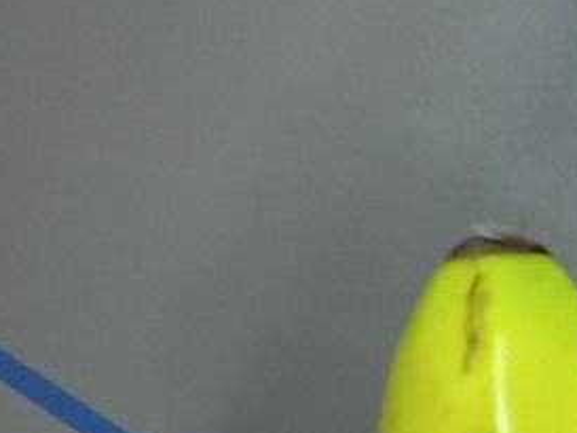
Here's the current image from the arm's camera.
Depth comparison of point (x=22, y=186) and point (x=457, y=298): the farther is point (x=22, y=186).
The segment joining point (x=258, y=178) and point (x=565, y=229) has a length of 0.13 m.
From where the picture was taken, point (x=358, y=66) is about 0.41 m away.
